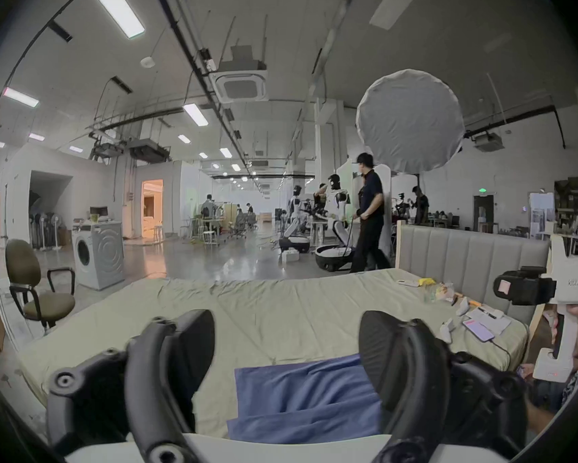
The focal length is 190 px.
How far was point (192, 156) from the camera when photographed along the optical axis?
23.387ft

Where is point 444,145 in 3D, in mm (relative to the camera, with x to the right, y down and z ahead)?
(1156, -626, 1032)

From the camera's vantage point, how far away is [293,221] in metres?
4.45

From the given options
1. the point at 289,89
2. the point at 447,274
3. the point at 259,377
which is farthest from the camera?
the point at 289,89

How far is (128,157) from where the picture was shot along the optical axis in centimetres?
545.6

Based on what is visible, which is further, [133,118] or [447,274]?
[133,118]

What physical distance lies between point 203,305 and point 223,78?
3.50 meters

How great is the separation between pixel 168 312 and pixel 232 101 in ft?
13.06

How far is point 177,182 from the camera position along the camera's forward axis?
20.903ft

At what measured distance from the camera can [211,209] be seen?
605.8 centimetres

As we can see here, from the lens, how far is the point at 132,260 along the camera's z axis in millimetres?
3323

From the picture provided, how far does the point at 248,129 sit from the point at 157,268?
283.56 inches

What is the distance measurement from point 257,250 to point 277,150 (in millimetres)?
5481

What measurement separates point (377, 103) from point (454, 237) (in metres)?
1.03

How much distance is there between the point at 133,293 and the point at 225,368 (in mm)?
845

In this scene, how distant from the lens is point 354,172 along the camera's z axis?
451.0 cm

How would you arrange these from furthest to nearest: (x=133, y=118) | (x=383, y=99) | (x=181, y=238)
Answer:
(x=181, y=238)
(x=133, y=118)
(x=383, y=99)

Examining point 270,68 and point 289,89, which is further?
point 289,89

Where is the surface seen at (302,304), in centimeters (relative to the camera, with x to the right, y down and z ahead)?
(6.7, 35.8, 91.2)

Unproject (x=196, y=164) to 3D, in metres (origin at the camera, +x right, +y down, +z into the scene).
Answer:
(-3.927, -2.840, 7.328)

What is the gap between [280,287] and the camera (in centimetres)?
113.8

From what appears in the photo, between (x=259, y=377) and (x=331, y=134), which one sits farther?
(x=331, y=134)

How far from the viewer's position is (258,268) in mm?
3349
